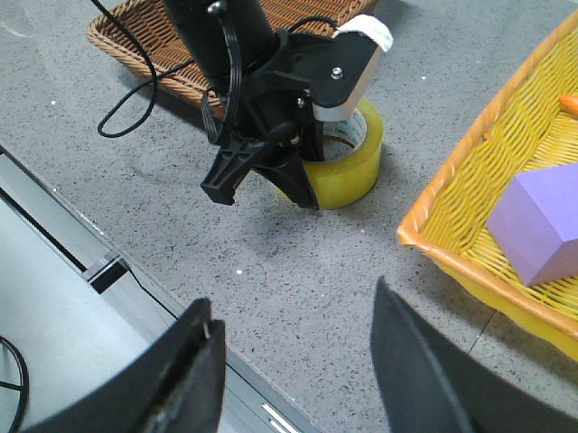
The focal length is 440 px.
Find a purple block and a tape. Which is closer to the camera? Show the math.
Purple block: pixel (533, 223), depth ~ 30.5 cm
Tape: pixel (340, 180), depth ~ 37.6 cm
Depths: 30.5 < 37.6
Closer to the camera: purple block
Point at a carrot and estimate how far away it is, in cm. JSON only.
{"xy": [569, 101], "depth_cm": 44.1}
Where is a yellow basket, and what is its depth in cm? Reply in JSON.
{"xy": [522, 133], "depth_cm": 41.1}
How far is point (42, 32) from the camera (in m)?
0.639
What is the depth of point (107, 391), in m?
0.073
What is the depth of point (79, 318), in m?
1.315
